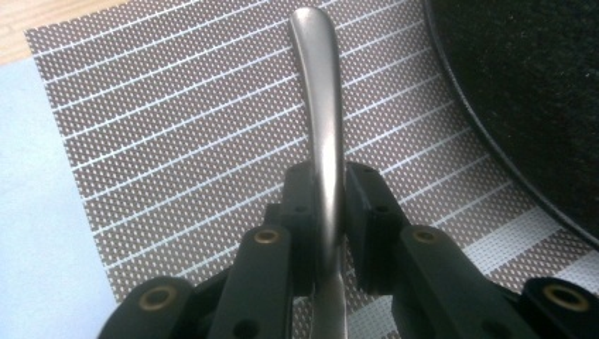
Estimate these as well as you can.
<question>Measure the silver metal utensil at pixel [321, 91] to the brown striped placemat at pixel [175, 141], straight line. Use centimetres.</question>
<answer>About 5.7 cm.</answer>
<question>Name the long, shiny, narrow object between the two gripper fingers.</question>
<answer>A utensil handle</answer>
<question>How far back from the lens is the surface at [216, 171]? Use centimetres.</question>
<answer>About 11.1 cm.</answer>
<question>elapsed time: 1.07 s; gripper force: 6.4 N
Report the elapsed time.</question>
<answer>1.07 s</answer>
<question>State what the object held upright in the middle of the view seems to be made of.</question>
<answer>It seems to be made of brushed metal, probably stainless steel.</answer>
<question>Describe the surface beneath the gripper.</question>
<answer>It is a brown woven placemat with pale stripes, lying on a light wooden surface.</answer>
